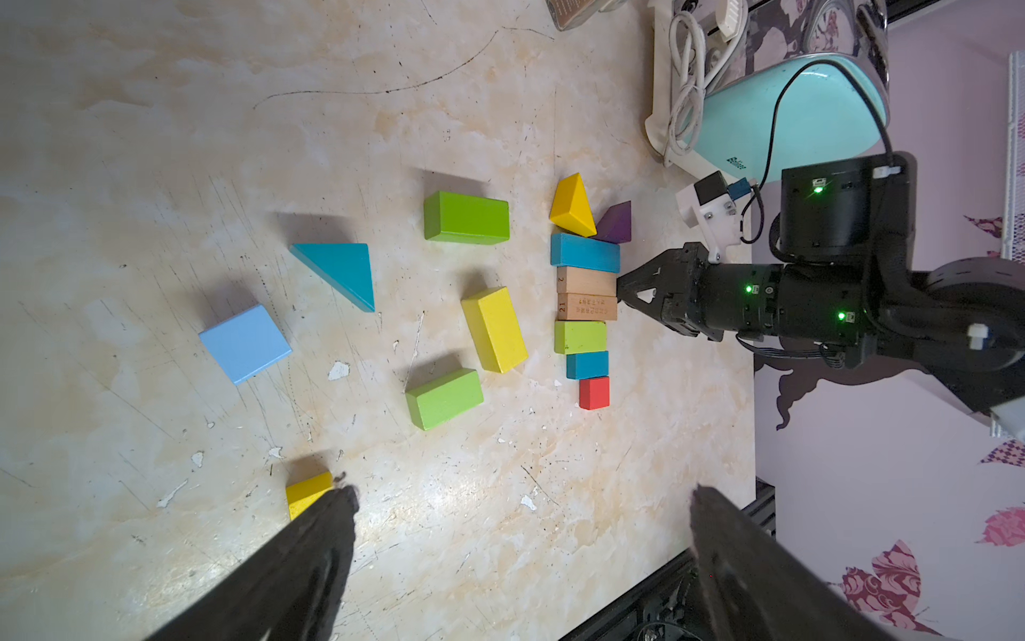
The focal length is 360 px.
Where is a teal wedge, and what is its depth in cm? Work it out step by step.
Pixel: (343, 272)
Opposite edges: (329, 283), (361, 243)
Apparent size = √((361 − 329)² + (283 − 243)²) = 51 px
Real size ≈ 2.9 cm
Distance = focal length × real size ÷ apparent size = 360 × 2.9 ÷ 51 = 20.5 cm
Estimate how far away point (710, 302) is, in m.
0.316
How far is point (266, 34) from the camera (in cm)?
21.9
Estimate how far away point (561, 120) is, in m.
0.367
